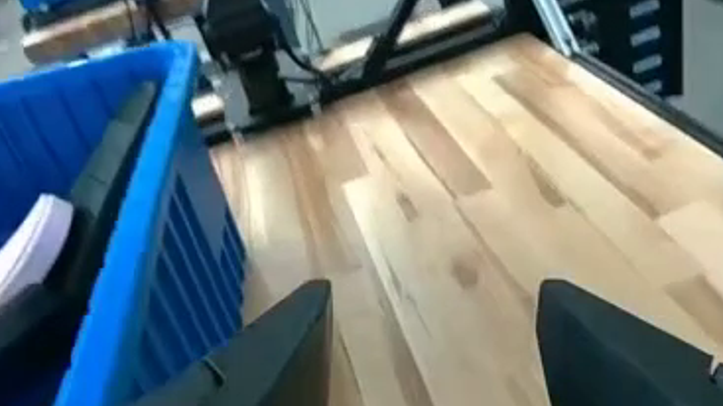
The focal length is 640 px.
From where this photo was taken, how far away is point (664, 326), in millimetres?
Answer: 418 mm
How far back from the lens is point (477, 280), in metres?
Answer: 0.504 m
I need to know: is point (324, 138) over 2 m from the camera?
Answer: no
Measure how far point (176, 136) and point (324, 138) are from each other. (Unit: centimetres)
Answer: 37.8 cm
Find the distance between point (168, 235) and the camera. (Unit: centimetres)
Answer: 38.4 cm
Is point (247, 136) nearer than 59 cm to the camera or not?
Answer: no
